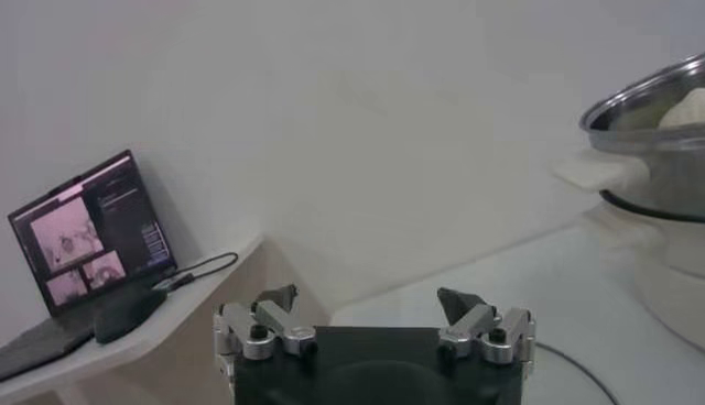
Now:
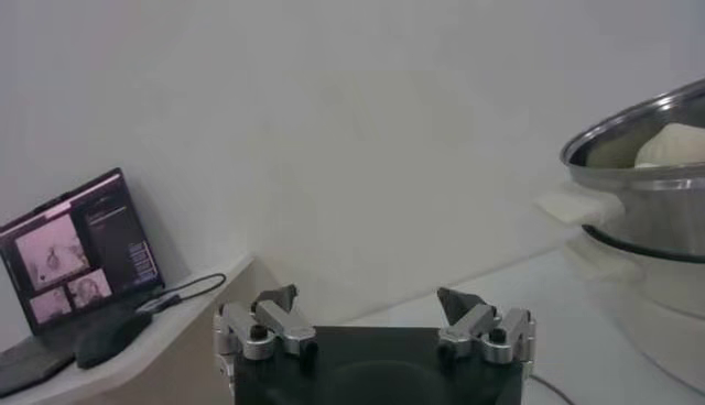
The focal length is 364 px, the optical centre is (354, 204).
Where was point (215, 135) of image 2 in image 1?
[223, 115]
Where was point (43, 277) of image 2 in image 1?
[58, 260]
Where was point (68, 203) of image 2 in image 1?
[80, 186]
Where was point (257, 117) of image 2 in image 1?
[265, 95]
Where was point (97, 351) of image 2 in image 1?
[114, 327]
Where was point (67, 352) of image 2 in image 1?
[84, 331]
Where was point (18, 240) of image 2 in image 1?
[33, 223]
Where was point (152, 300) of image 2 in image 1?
[166, 280]
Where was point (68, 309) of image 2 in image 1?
[84, 291]
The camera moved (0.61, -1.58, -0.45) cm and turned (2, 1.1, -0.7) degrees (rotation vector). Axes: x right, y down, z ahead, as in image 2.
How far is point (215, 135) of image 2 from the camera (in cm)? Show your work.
In image 1: (223, 115)
Lens distortion: small
With the camera's turn undone = (223, 115) rotated by (-2, -1.1, 0.7) degrees = (217, 126)
Parallax in y = 126 − 135 = -9 px, too small to triangulate
Depth by eye ≈ 67.5 cm
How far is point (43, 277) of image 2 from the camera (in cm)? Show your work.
In image 1: (58, 260)
Lens distortion: small
With the camera's turn undone = (58, 260) rotated by (-2, -1.1, 0.7) degrees = (44, 270)
Parallax in y = 270 − 277 = -7 px, too small to triangulate
Depth by eye ≈ 76.7 cm
